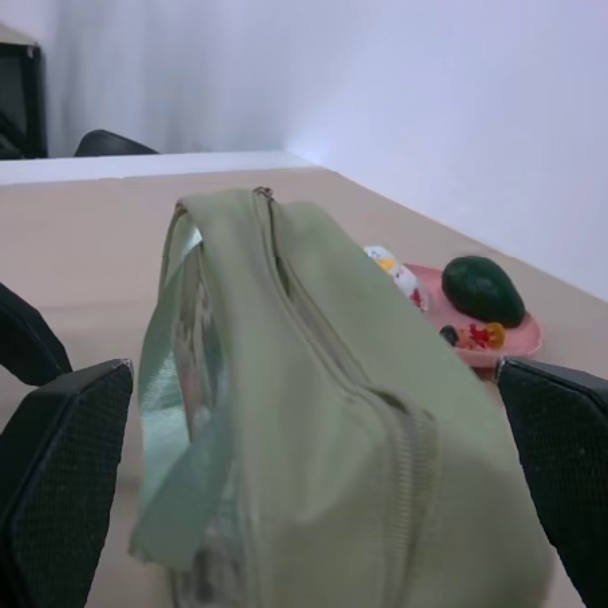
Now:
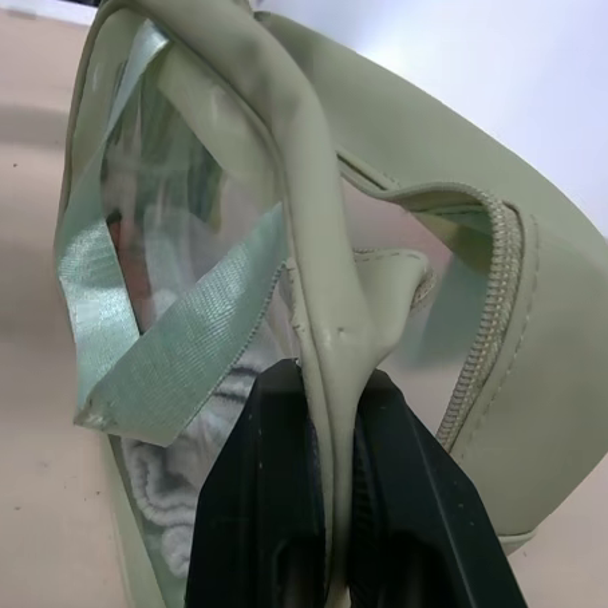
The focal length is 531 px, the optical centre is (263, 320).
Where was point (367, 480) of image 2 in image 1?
on the gripper
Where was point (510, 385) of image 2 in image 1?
moved
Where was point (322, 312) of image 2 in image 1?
moved
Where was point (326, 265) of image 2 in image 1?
moved
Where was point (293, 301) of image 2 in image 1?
moved
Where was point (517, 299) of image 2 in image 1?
moved
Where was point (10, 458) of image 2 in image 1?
out of view
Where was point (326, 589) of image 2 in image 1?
on the gripper
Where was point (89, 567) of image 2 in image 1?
out of view
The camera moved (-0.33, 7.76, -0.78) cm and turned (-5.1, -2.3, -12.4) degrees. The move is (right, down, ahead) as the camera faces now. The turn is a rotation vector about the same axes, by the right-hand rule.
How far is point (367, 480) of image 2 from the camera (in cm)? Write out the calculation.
In image 1: it moves with the camera, so can't triangulate
Depth by eye ≈ 6.3 cm
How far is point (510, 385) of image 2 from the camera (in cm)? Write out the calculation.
In image 1: it moved, so can't triangulate
Depth by eye ≈ 8.5 cm
